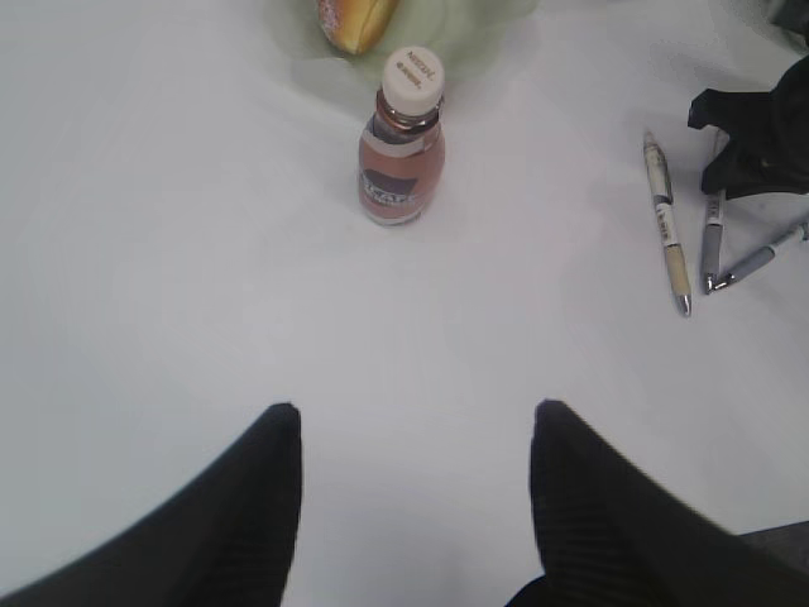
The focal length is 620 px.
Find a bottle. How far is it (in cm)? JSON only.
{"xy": [402, 139], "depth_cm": 35.4}
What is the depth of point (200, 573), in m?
0.067
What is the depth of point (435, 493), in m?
0.430
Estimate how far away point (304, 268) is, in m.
0.459
